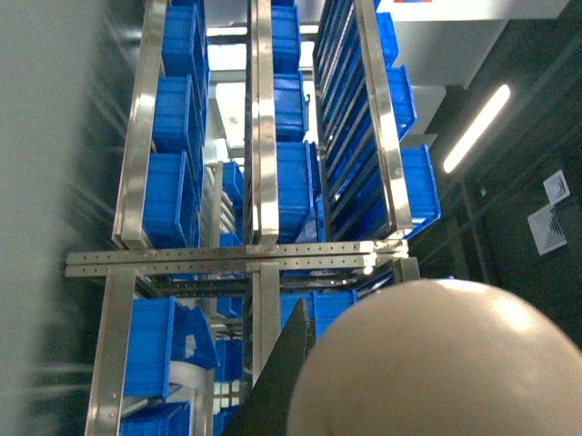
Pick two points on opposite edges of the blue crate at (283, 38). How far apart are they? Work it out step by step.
Actual size ≈ 14.0 cm
Endpoints: (273, 39), (300, 38)
Size in the image = √((300 − 273)² + (39 − 38)²) = 27 px
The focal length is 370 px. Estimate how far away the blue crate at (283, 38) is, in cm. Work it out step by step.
Depth = focal length × actual size / size in the image = 370 × 14.0 / 27 = 191.9 cm
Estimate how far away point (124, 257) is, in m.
1.512
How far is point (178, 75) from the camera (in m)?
1.888
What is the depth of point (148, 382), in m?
1.263
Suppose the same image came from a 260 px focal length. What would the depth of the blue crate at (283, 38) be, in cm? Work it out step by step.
Depth = focal length × actual size / size in the image = 260 × 14.0 / 27 = 134.8 cm
